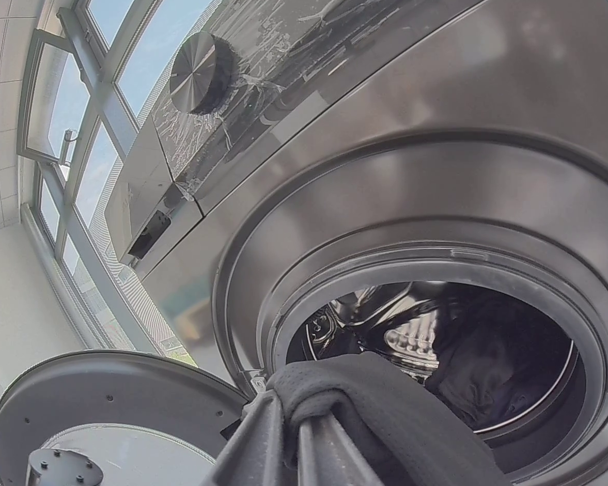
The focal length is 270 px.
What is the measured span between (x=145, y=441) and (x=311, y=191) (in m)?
0.33

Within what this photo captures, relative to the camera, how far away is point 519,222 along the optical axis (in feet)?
0.43

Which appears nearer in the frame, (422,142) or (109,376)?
(422,142)

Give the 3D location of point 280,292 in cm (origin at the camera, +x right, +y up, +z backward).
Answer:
(-2.1, -4.3, -23.3)

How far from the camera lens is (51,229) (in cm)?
257.7

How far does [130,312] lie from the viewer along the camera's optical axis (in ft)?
7.01

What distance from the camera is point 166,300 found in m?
0.32

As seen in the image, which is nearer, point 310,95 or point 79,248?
point 310,95

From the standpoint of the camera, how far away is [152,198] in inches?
9.35

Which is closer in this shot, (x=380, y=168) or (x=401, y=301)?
(x=380, y=168)

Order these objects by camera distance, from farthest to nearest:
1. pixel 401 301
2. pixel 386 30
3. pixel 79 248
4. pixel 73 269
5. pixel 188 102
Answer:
pixel 73 269 → pixel 79 248 → pixel 401 301 → pixel 188 102 → pixel 386 30

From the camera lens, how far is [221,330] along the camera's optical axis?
29.4cm

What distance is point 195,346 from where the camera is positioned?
33.5 cm

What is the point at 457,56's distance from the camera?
10.7 centimetres

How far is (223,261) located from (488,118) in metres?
0.22

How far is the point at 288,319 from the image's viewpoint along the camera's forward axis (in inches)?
9.11

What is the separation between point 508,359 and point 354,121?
1.121 feet

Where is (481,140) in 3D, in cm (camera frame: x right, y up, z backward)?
(9.3, 5.3, -12.1)

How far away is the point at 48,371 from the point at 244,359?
9.52 inches

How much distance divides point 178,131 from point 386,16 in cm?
17.2

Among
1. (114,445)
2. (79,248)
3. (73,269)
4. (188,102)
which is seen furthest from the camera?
(73,269)

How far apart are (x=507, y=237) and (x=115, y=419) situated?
40.2cm

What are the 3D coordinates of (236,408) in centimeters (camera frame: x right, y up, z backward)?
(-7.8, -19.9, -28.1)
